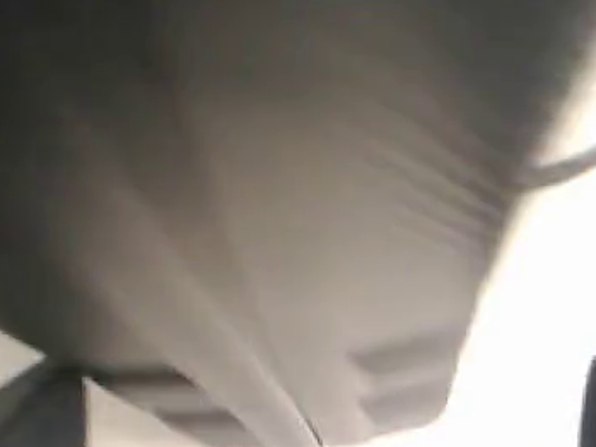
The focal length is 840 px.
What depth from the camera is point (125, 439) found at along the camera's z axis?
0.20 meters

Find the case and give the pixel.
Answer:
(192, 101)

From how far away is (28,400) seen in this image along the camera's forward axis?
0.10m

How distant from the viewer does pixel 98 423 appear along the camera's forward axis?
8.02 inches

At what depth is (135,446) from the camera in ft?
0.67

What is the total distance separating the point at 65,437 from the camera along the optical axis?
0.359ft
